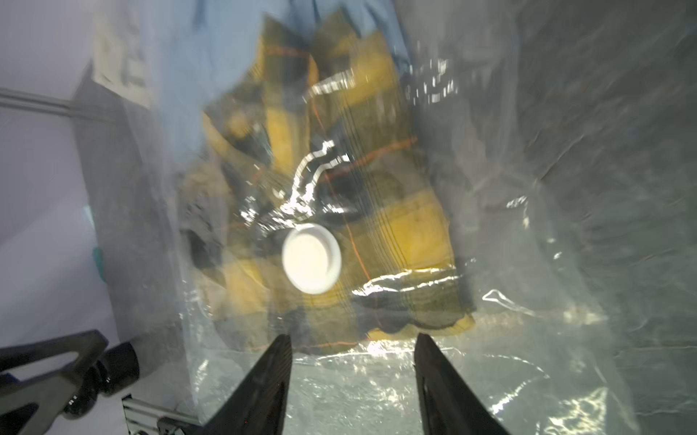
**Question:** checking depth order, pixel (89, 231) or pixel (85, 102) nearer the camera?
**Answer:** Pixel (85, 102)

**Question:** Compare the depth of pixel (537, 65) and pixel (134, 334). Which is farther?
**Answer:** Pixel (134, 334)

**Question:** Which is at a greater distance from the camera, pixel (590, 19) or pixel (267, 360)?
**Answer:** Pixel (590, 19)

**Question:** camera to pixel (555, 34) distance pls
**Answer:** Approximately 6.1 inches

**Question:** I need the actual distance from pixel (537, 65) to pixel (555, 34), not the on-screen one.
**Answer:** Approximately 0.7 inches

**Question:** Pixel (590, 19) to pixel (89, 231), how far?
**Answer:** Approximately 39.6 inches

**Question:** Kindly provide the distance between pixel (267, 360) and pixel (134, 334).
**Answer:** Approximately 26.0 inches

